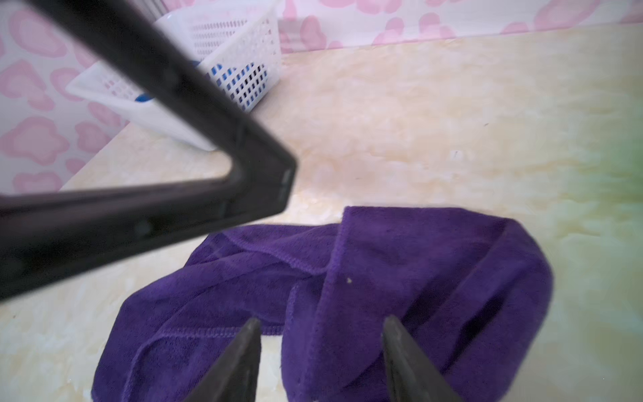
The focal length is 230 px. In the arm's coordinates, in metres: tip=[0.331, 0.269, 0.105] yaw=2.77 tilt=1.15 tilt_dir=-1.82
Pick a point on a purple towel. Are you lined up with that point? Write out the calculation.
Purple towel: pixel (452, 268)
Spot straight below the gripper: (338, 345)
Gap right in the picture ≈ 0.072 m
Gap up in the picture ≈ 0.033 m
Picture right, in the arm's axes = (cos(yaw), sin(yaw)) = (cos(2.77), sin(2.77)) = (-0.932, 0.363)
Picture up, in the arm's axes = (-sin(yaw), cos(yaw)) = (-0.363, -0.932)
Move = gap right × picture right + gap up × picture up = 0.072 × (-0.932, 0.363) + 0.033 × (-0.363, -0.932) = (-0.079, -0.005) m
Target = tip + move = (0.331, 0.269) + (-0.079, -0.005) = (0.252, 0.264) m
Length of the move = √((-0.079)² + (-0.005)²) = 0.079 m
Lined up (within 0.02 m)? 0.079 ≥ 0.02, so no
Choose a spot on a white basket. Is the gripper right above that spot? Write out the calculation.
White basket: pixel (246, 55)
Spot straight below the gripper: (338, 345)
Gap right in the picture ≈ -0.099 m
Gap up in the picture ≈ 0.325 m
Picture right, in the arm's axes = (cos(yaw), sin(yaw)) = (cos(2.77), sin(2.77)) = (-0.932, 0.363)
Picture up, in the arm's axes = (-sin(yaw), cos(yaw)) = (-0.363, -0.932)
Move = gap right × picture right + gap up × picture up = -0.099 × (-0.932, 0.363) + 0.325 × (-0.363, -0.932) = (-0.026, -0.339) m
Target = tip + move = (0.331, 0.269) + (-0.026, -0.339) = (0.305, -0.070) m
Length of the move = √((-0.026)² + (-0.339)²) = 0.340 m
Lined up (within 0.02 m)? 0.340 ≥ 0.02, so no
